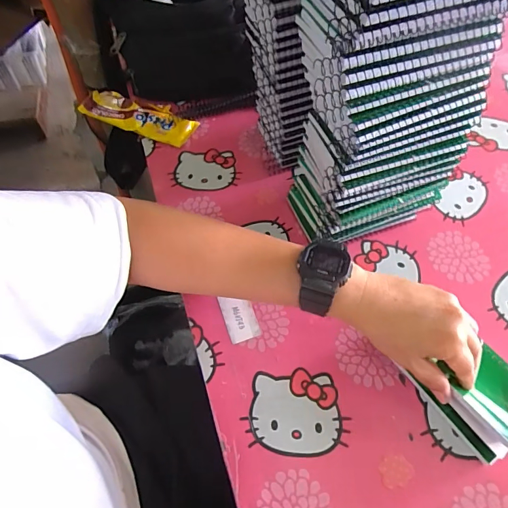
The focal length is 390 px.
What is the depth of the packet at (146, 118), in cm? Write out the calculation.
Edge pixels: (87, 98), (192, 134)
Actual size ≈ 15.7 cm
Apparent size = √((192 − 87)² + (134 − 98)²) = 111 px
Depth = focal length × actual size / apparent size = 390 × 15.7 / 111 = 55.2 cm
